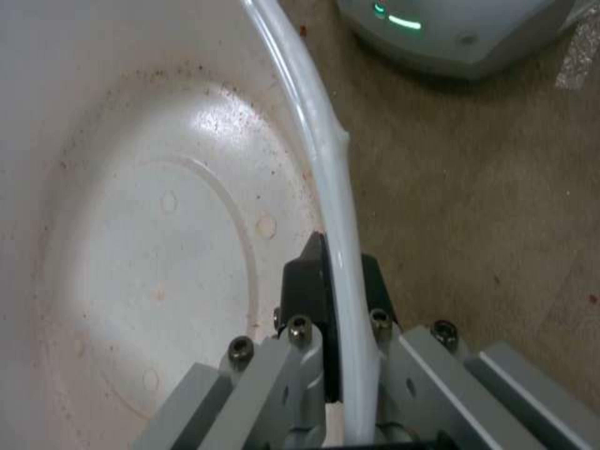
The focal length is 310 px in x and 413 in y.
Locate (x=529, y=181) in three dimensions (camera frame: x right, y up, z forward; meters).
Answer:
(0.461, 0.067, 0.609)

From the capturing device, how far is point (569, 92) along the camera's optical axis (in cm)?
58.5

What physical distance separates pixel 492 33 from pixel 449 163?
0.727 ft

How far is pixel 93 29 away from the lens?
166 millimetres

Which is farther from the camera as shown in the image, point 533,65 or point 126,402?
point 533,65

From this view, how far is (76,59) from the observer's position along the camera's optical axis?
0.169 m

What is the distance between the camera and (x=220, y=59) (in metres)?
0.166

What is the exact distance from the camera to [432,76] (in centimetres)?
67.0

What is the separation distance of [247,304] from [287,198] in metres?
0.051

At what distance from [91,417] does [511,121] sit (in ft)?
2.462

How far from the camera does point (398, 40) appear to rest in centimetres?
58.3

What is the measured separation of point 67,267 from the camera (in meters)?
0.193

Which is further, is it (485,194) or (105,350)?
(485,194)

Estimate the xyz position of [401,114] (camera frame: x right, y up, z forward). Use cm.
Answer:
(23.1, 19.2, 69.6)

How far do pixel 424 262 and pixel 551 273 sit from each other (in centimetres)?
23.5

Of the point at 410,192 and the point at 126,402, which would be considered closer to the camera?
the point at 126,402

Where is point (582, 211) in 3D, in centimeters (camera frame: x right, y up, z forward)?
(54.1, 2.1, 57.9)

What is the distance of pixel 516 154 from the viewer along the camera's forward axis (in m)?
0.616

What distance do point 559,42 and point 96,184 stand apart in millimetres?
788

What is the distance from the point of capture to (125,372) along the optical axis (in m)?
0.186

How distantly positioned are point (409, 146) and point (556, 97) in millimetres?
279
